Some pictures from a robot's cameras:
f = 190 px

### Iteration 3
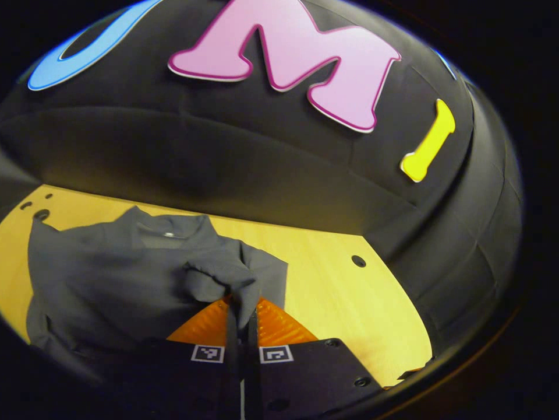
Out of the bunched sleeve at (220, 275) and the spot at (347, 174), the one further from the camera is the spot at (347, 174).
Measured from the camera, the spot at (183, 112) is 21.7cm away.
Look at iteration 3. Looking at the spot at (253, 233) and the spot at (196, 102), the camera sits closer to the spot at (196, 102).

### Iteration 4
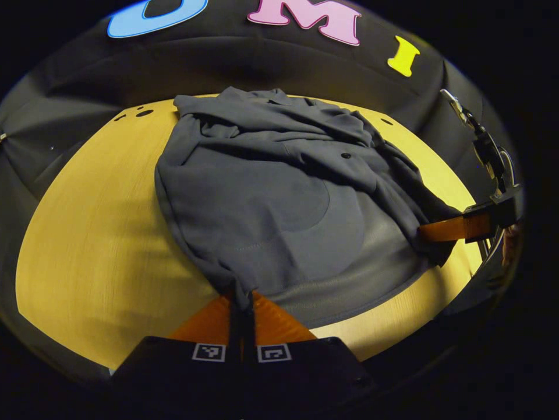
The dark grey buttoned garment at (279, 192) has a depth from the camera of 19.7cm.
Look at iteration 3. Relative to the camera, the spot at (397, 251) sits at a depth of 60.0cm.
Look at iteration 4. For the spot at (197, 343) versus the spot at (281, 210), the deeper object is the spot at (281, 210).
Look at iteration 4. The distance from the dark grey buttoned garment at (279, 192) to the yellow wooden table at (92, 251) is 22.1cm.
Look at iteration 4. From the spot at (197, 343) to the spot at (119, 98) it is 74.1cm.
